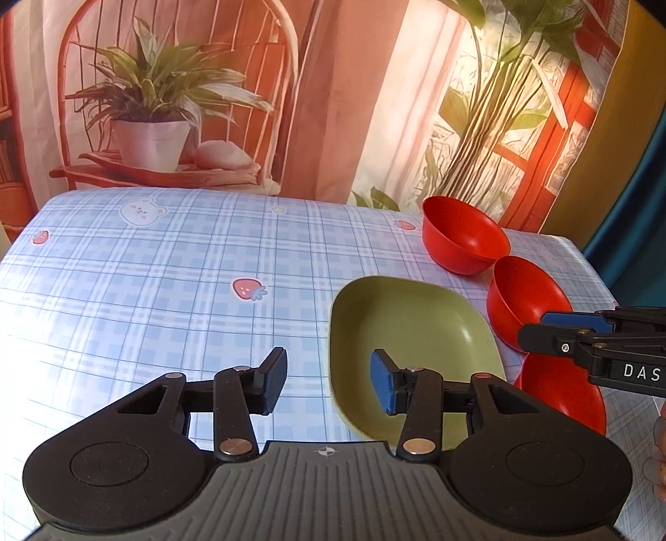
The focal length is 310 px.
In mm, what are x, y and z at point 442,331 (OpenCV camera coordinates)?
(96, 42, 244)

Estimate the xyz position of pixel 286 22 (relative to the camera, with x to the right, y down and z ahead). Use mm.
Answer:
(-48, -308, 275)

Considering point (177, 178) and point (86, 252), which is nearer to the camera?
point (86, 252)

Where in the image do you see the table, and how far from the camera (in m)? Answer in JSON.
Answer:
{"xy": [167, 271], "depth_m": 0.248}

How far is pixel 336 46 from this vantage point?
305mm

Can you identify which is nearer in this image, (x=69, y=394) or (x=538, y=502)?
(x=538, y=502)

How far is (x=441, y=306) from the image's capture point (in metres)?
0.249

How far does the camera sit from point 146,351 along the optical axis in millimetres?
194

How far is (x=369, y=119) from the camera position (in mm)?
384

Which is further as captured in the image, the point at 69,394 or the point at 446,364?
the point at 446,364

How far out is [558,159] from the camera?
1.299 ft

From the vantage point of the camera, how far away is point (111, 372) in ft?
0.571

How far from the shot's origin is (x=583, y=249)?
1.894 feet

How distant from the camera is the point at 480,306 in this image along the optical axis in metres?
0.299

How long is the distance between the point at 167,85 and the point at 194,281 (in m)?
0.286

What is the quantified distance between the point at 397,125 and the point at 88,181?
519 millimetres

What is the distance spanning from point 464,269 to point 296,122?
0.941 feet

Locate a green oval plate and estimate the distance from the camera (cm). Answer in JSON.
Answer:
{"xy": [416, 333], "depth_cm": 23.8}
